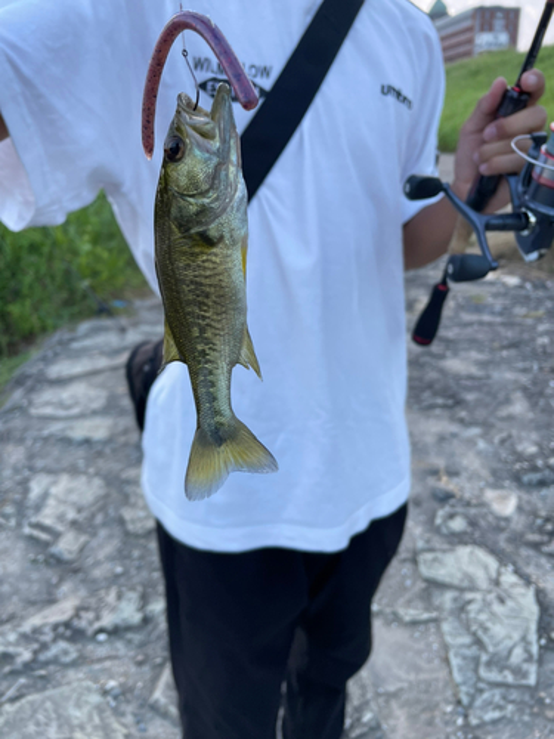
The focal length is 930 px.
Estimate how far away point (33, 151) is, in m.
0.741
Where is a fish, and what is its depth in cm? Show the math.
Location: (207, 284)
Edge pixels: (186, 95), (219, 488)
Span in the image = sqrt((219 - 186)^2 + (488 - 95)^2) = 394 px
Real span: about 22.5 cm
Distance = focal length * real span / span in the image = 930 * 22.5 / 394 = 53.1 cm
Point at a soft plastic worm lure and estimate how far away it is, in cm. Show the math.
Location: (160, 62)
Edge pixels: (142, 114), (223, 37)
Span in the image = sqrt((223 - 142)^2 + (114 - 37)^2) = 112 px
Real span: about 5.9 cm
Distance = focal length * real span / span in the image = 930 * 5.9 / 112 = 49.0 cm
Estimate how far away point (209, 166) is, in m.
0.521
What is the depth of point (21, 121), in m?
0.725
